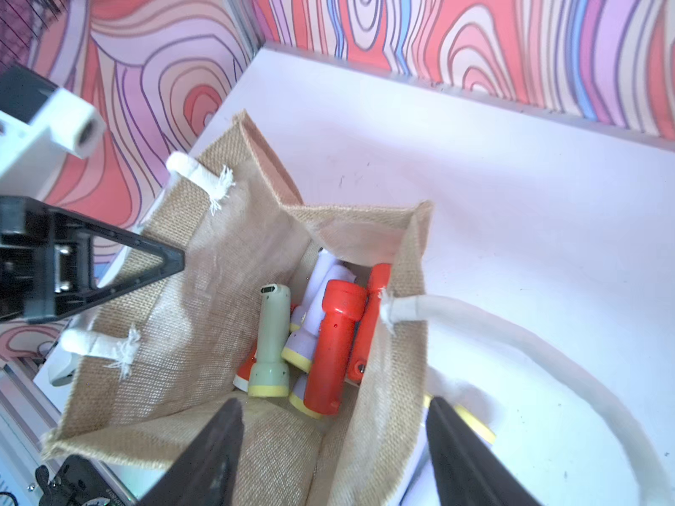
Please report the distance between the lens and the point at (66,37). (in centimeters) approx. 37.8 cm
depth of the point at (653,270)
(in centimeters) approx. 34.6 cm
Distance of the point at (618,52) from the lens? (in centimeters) approx. 35.5 cm
